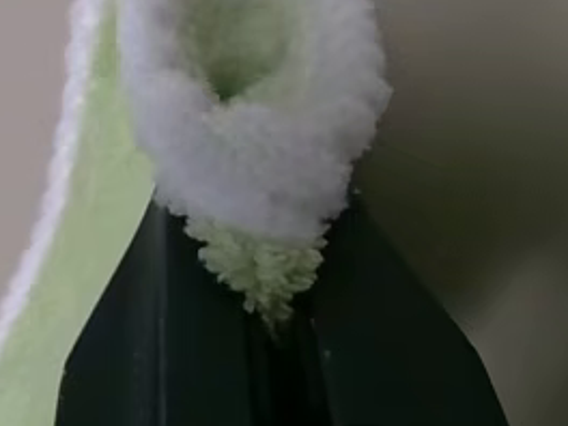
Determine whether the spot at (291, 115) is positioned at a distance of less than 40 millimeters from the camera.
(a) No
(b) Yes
a
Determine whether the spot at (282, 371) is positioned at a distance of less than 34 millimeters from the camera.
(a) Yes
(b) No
b
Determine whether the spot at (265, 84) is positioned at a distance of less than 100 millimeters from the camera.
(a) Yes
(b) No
a
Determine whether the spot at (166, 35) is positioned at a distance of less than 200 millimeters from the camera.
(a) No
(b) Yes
b
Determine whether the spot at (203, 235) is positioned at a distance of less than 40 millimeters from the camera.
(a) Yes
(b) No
b
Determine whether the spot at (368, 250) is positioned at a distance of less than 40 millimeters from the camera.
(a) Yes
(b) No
b
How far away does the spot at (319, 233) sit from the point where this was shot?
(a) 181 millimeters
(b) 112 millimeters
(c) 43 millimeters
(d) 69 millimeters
d
